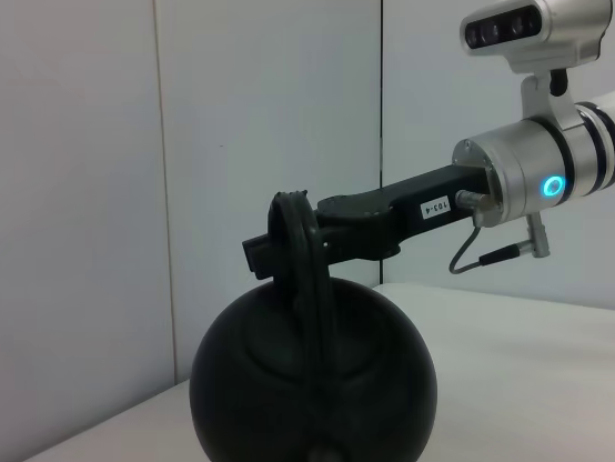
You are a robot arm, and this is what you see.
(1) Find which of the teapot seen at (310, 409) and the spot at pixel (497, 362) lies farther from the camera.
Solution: Measured from the camera, the farther of the teapot seen at (310, 409) and the spot at pixel (497, 362) is the spot at pixel (497, 362).
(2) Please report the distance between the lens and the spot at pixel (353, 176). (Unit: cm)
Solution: The spot at pixel (353, 176) is at a depth of 84.9 cm.
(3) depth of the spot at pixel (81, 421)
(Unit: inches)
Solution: The distance from the camera to the spot at pixel (81, 421) is 21.0 in.
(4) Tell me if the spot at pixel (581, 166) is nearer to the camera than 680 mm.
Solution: Yep.
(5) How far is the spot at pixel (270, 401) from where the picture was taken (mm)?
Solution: Measured from the camera, the spot at pixel (270, 401) is 313 mm away.
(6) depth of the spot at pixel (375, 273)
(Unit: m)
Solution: From the lens, the spot at pixel (375, 273) is about 0.927 m away.
